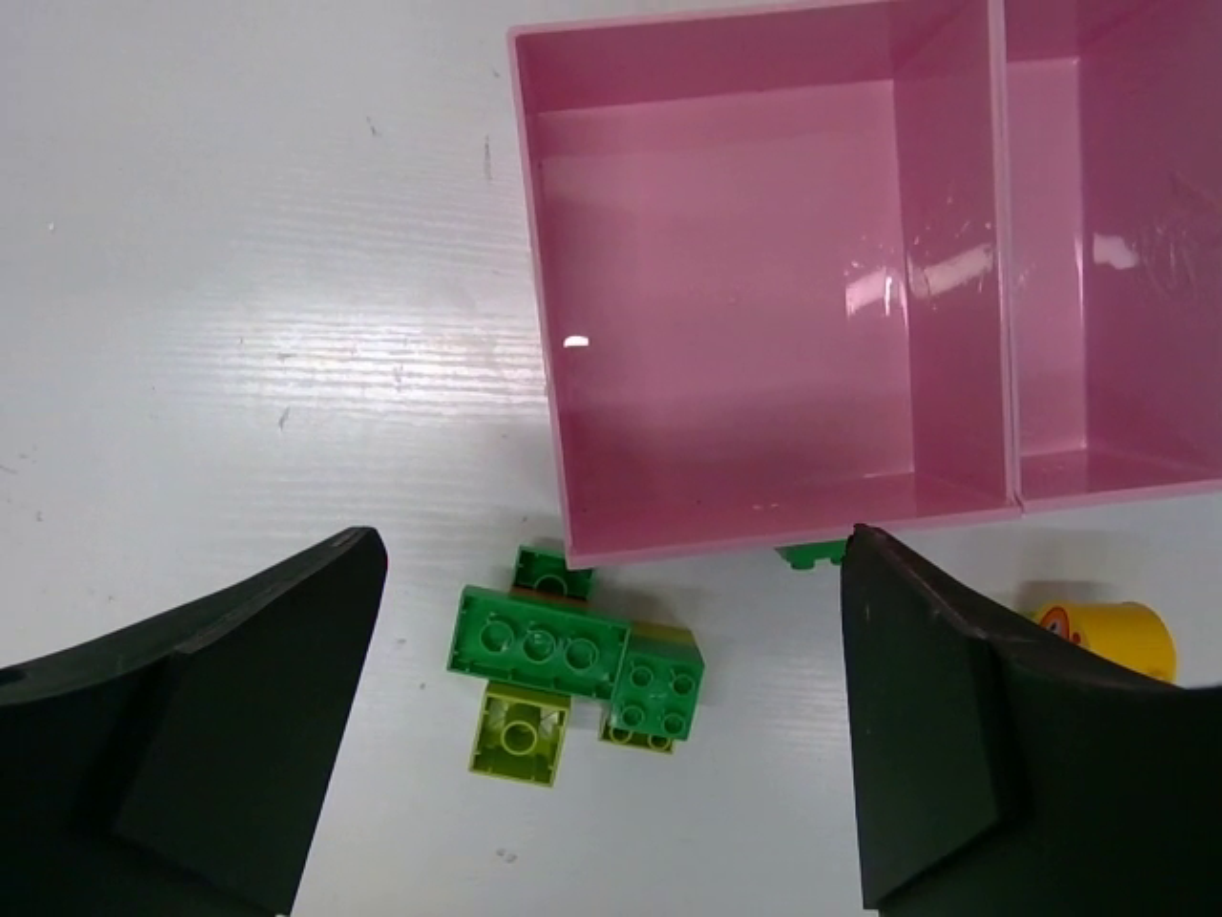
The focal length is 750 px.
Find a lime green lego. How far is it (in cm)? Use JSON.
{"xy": [520, 736], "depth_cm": 27.9}
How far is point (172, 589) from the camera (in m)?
0.313
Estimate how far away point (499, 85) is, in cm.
29.3
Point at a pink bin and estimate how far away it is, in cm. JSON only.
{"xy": [875, 258], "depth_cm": 30.3}
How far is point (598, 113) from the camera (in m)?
0.293
